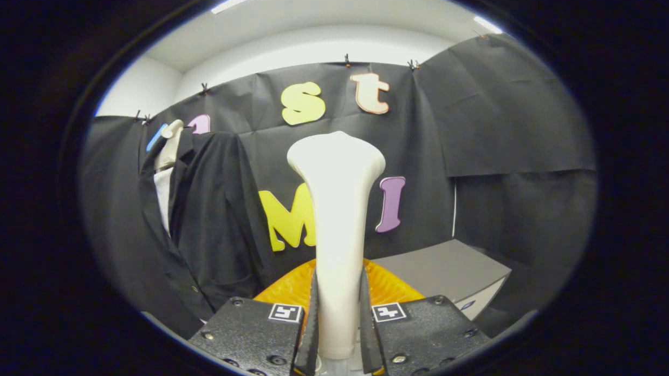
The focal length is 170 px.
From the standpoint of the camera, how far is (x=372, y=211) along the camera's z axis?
2.390 ft

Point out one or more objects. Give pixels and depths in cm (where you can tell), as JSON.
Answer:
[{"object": "black jacket", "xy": [206, 224], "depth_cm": 26.2}, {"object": "white garment steamer", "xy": [337, 219], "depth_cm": 12.3}, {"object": "pale mannequin form", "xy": [169, 144]}, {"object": "grey box", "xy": [450, 268], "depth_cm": 34.8}]

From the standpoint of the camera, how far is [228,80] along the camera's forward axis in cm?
64.0

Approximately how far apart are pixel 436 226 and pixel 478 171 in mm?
358

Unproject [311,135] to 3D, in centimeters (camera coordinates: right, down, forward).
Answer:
(-9.4, -24.5, 67.9)

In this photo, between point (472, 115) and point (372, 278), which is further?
point (472, 115)

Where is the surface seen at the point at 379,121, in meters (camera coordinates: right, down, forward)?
(0.192, -0.332, 0.687)

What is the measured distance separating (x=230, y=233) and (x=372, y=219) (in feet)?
1.91

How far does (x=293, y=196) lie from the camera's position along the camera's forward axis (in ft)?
2.24

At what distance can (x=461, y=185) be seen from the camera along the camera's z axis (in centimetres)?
64.9

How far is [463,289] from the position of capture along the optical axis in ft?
0.78

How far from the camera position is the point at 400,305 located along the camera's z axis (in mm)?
60

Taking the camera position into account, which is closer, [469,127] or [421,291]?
[421,291]

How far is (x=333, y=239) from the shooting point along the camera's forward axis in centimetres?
11.8

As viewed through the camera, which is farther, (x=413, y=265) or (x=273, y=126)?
(x=273, y=126)

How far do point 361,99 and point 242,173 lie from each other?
62.2cm

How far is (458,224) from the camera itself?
0.68 metres

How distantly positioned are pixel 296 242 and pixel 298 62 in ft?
3.34
